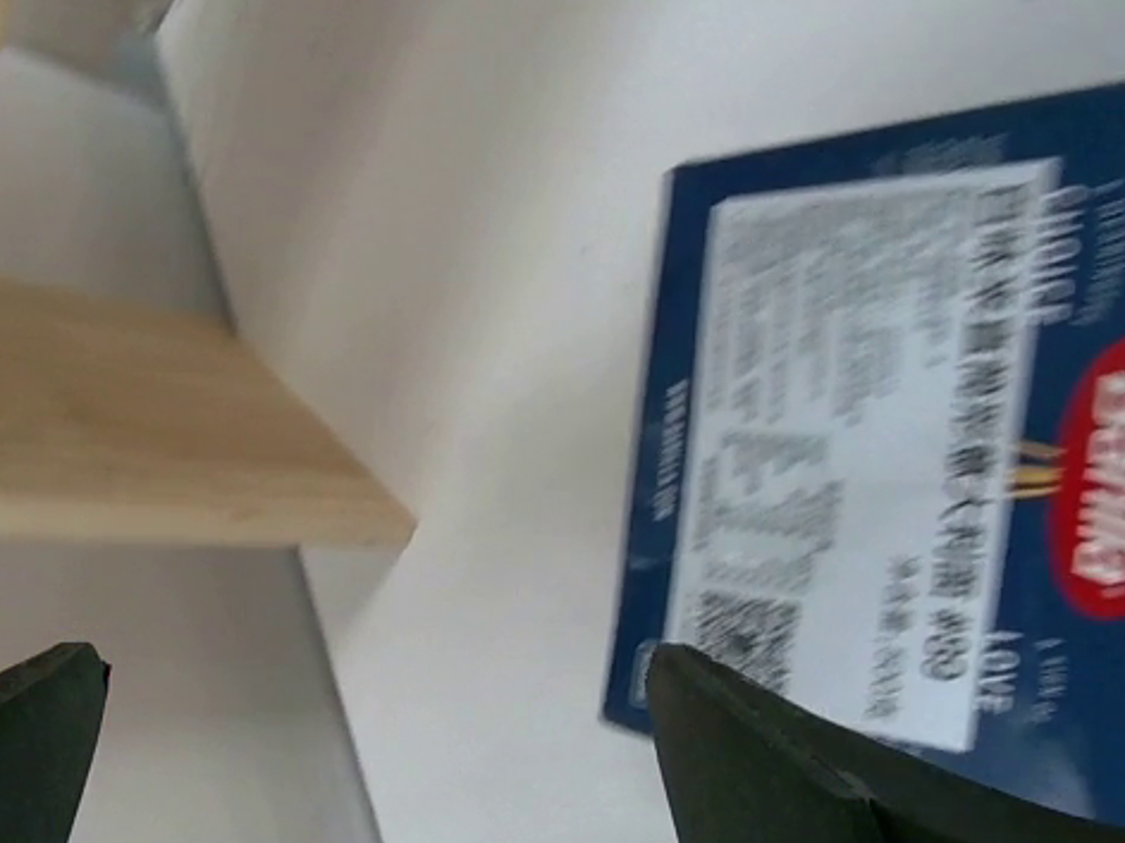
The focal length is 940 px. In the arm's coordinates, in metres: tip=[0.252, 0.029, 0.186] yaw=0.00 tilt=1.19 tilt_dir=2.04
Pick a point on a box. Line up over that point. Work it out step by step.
Box: at (894, 478)
Going straight down, the gripper lands at: (852, 651)
Offset right in the picture ≈ 0.040 m
Offset up in the picture ≈ 0.037 m
Picture right, in the arm's axes = (cos(yaw), sin(yaw)) = (cos(0.00), sin(0.00)) = (1.000, 0.000)
Picture up, in the arm's axes = (-sin(yaw), cos(yaw)) = (0.000, 1.000)
Move = offset right × picture right + offset up × picture up = 0.040 × (1.000, 0.000) + 0.037 × (0.000, 1.000) = (0.040, 0.037) m
Target = tip + move = (0.252, 0.029) + (0.040, 0.037) = (0.292, 0.066) m
Length of the move = √(0.040² + 0.037²) = 0.054 m
Lined up before the move (within 0.02 m)? 0.054 ≥ 0.02, so no
